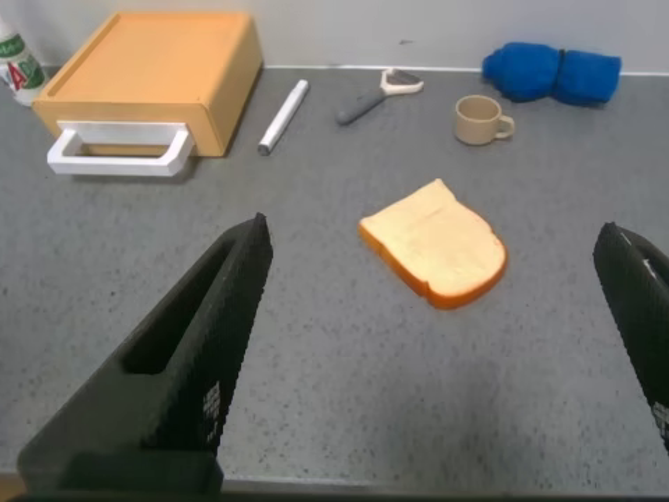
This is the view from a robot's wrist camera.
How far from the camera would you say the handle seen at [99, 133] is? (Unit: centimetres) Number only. 51.4
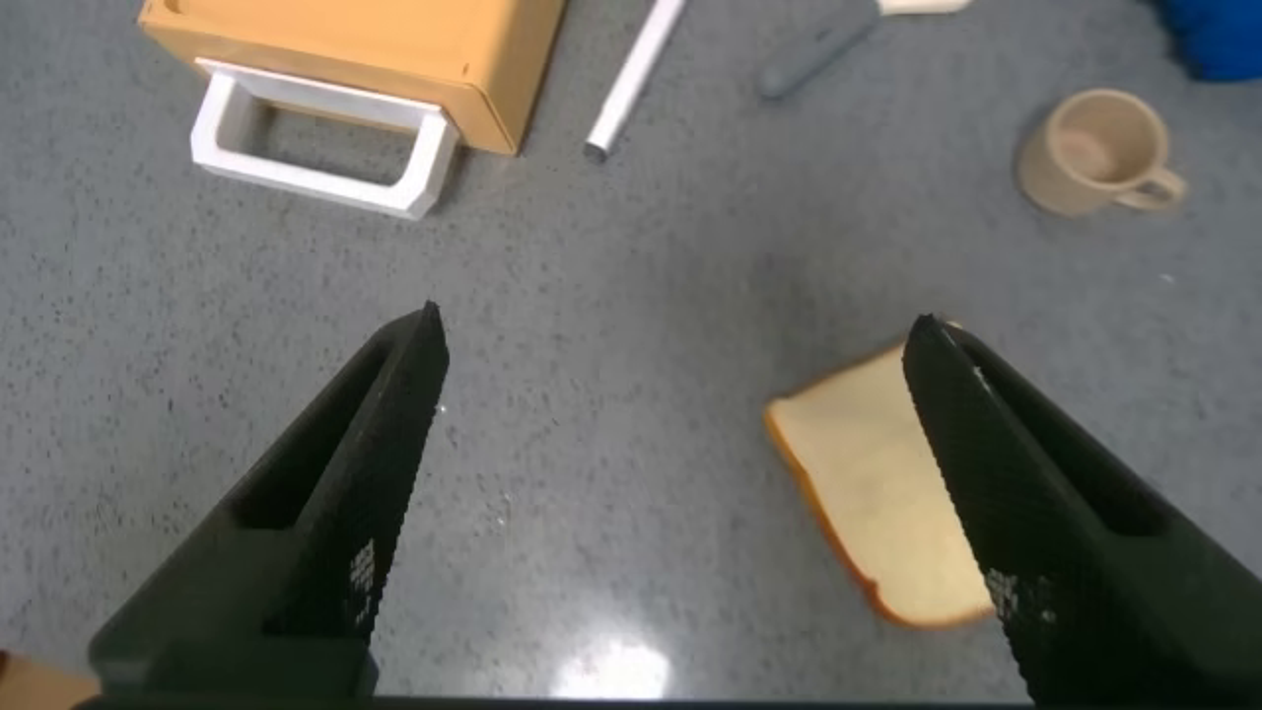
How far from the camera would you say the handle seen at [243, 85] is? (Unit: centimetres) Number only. 36.7
